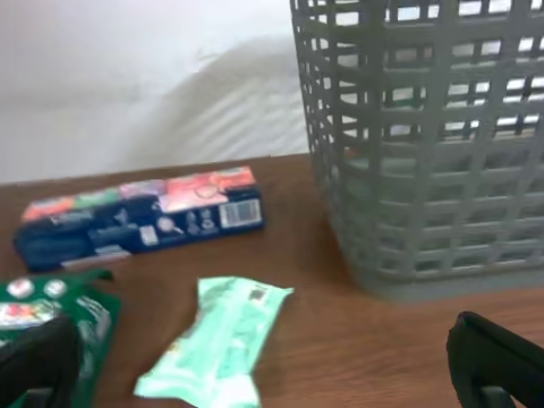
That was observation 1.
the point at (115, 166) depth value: 62.1 cm
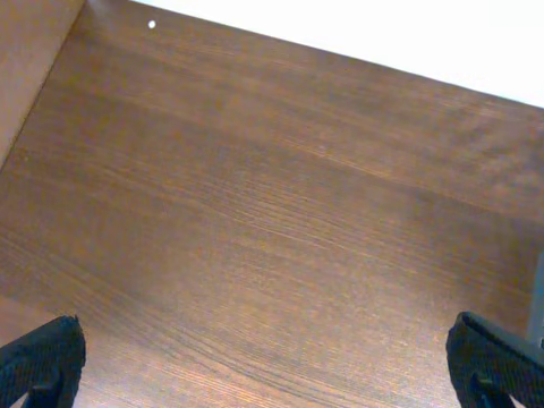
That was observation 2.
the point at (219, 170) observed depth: 45.7 cm
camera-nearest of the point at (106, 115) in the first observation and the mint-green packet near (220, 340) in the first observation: The mint-green packet near (220, 340) in the first observation
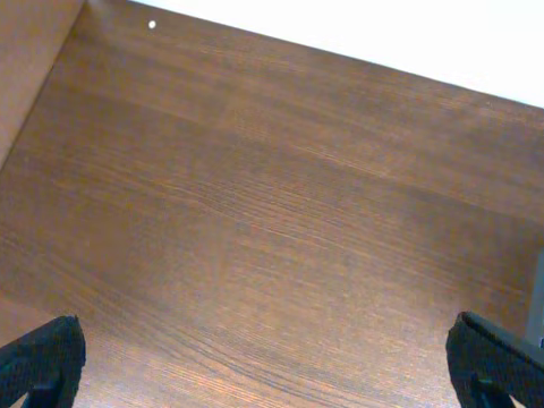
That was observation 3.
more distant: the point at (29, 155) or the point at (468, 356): The point at (29, 155)
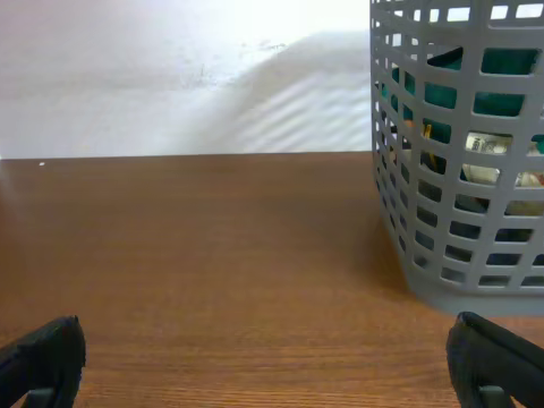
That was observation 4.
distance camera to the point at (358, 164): 56.6 cm
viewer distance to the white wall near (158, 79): 57.9 cm
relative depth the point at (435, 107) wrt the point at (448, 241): -4.3 cm
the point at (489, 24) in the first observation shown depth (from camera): 18.5 cm
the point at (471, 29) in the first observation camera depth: 18.5 cm
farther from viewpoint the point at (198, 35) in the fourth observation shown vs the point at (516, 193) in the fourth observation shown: The point at (198, 35) in the fourth observation shown
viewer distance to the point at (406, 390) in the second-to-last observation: 39.2 cm
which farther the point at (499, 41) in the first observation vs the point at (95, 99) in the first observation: The point at (95, 99) in the first observation
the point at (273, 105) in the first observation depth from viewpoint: 58.8 cm
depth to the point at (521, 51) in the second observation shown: 39.0 cm
